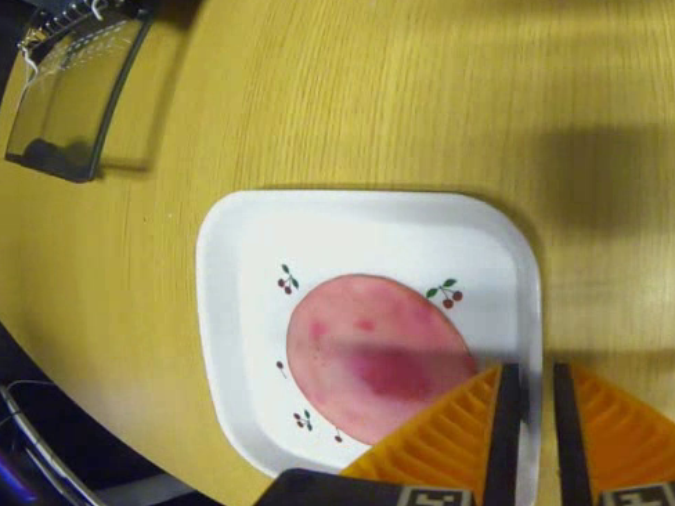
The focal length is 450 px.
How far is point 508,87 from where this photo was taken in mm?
143

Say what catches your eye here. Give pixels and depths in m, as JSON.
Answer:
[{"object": "white square plate", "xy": [253, 252], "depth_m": 0.206}]

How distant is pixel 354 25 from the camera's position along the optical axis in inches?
7.13

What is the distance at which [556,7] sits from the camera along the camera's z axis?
129 millimetres

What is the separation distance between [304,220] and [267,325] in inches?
2.30

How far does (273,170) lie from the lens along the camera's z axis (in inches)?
8.17

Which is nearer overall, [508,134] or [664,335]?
[664,335]

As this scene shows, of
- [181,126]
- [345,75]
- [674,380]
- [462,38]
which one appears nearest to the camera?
[674,380]

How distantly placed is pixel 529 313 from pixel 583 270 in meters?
0.03

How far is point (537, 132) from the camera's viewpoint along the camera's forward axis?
139 mm

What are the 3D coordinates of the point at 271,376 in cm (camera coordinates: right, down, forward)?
(-3.6, 6.5, 20.8)

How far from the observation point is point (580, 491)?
0.237ft

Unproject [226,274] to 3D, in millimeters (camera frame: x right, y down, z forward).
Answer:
(-53, 12, 210)

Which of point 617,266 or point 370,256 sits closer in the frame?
point 617,266

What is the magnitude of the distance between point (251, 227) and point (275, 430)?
0.369 feet

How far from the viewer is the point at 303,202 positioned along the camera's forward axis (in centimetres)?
18.1

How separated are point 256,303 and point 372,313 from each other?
0.06 metres

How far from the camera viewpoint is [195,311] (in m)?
0.24
